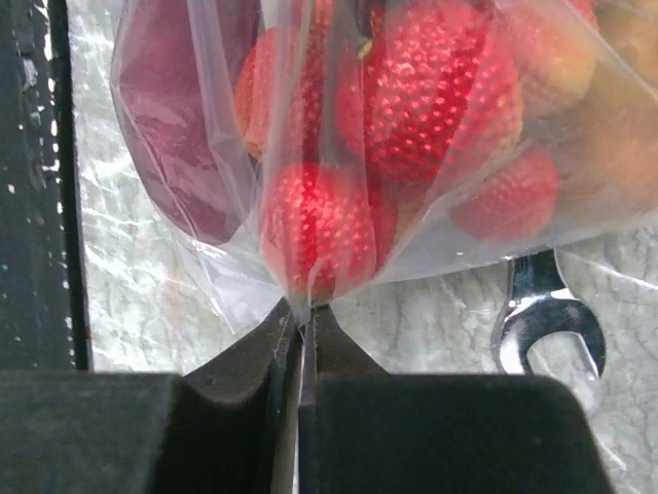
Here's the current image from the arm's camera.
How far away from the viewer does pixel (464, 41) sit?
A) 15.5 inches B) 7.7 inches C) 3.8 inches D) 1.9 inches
C

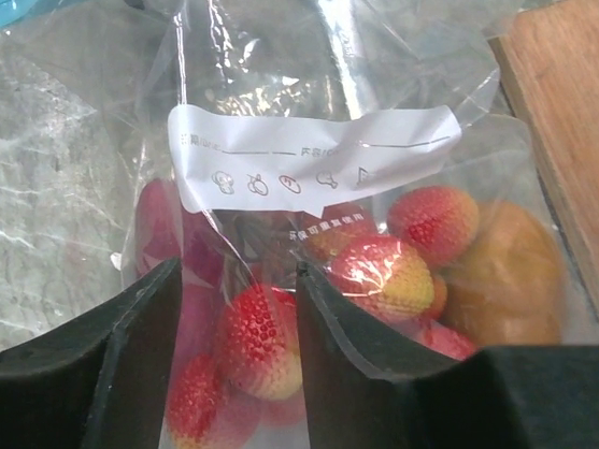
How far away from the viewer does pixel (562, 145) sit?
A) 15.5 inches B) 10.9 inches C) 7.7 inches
B

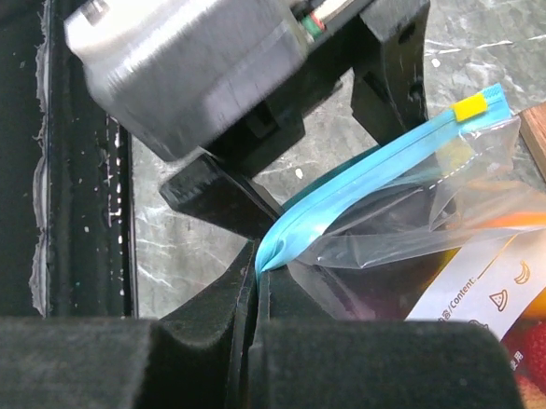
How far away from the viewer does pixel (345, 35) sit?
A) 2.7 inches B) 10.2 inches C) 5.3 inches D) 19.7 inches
C

